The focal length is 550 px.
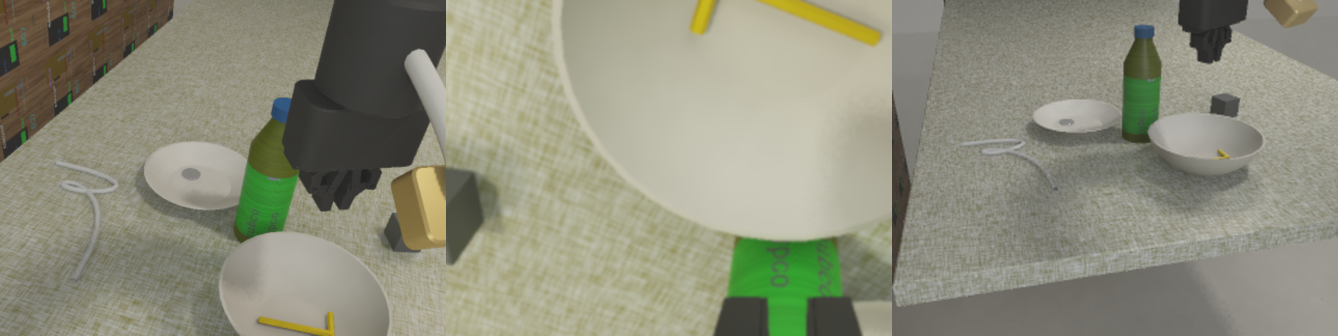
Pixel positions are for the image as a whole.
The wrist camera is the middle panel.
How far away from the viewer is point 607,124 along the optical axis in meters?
0.226

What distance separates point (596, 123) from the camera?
0.223 metres

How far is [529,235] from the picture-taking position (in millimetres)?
330

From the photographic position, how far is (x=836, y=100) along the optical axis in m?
0.238

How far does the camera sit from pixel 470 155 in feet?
0.992

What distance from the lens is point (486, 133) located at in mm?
292

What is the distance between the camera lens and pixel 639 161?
0.771ft

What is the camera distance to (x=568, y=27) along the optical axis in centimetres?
20.1

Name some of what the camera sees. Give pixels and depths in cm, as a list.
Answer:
- hex key [776, 1]: 21.1 cm
- bowl [769, 74]: 23.8 cm
